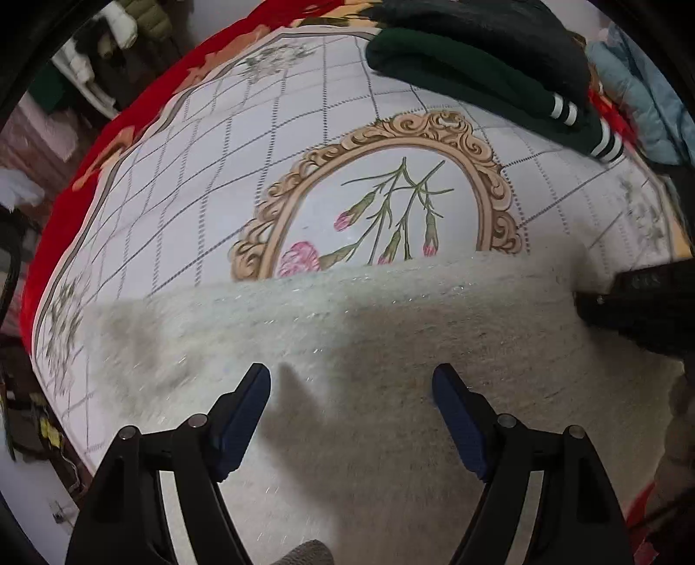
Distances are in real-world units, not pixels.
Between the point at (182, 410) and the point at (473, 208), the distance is 25.1 cm.
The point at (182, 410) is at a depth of 14.8 cm.
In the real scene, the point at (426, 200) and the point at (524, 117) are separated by 18.0 cm, point to point.
